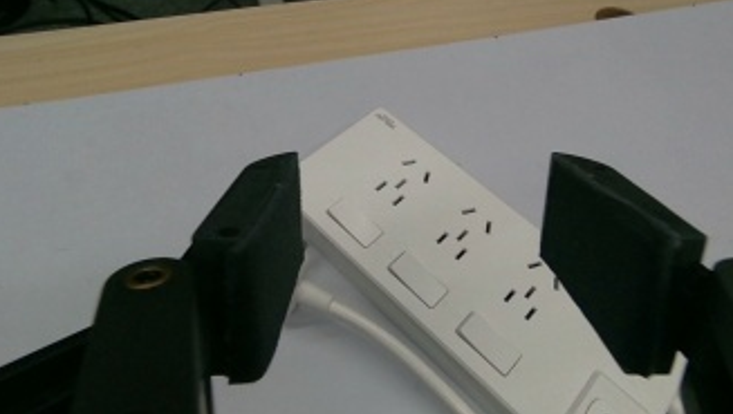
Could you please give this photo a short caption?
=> Power strip between gripper jaws
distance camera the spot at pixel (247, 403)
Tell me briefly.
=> 22.9 centimetres from the camera.
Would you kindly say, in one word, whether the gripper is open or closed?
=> Open
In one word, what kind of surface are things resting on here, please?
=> Table
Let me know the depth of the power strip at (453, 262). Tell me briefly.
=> 24.5 centimetres or so.
